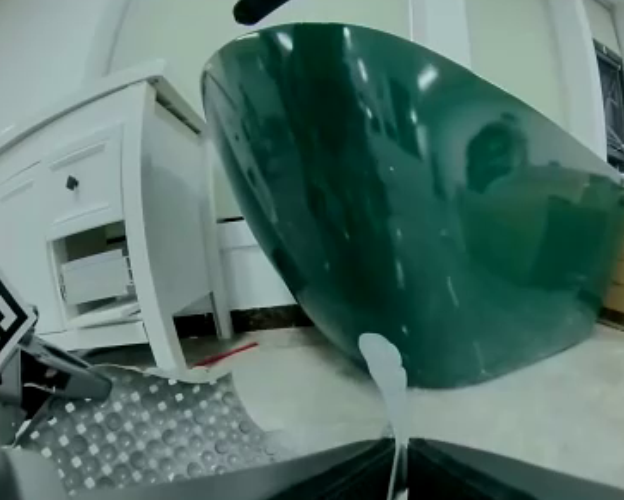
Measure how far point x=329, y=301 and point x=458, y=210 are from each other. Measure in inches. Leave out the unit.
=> 12.2
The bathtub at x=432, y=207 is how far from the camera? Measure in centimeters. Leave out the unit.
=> 36.5
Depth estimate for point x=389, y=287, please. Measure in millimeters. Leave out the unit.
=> 432
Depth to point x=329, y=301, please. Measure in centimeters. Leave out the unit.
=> 53.9
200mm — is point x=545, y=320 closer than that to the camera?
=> No
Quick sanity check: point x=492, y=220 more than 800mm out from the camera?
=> No
